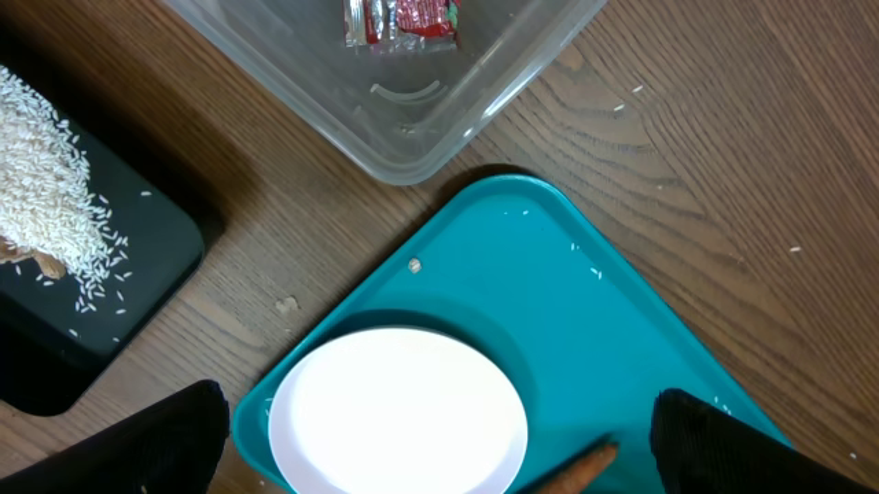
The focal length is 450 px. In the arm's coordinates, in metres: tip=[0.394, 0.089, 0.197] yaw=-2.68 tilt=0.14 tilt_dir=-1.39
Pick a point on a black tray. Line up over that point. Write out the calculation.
Black tray: at (52, 361)
Going straight down, the gripper lands at: (426, 201)
Offset right in the image ≈ -0.262 m
Offset up in the image ≈ -0.114 m
Image right, in the arm's axes = (cos(yaw), sin(yaw)) = (cos(-2.68), sin(-2.68)) = (-0.895, -0.445)
Image up, in the arm's axes = (-sin(yaw), cos(yaw)) = (0.445, -0.895)
Move = offset right * image right + offset up * image up = -0.262 * (-0.895, -0.445) + (-0.114) * (0.445, -0.895) = (0.184, 0.219) m
Target = tip + move = (0.394, 0.089) + (0.184, 0.219) = (0.578, 0.308) m
Distance to move = sqrt(0.184^2 + 0.219^2) = 0.286 m
Already lined up (within 0.02 m)? 0.286 >= 0.02, so no
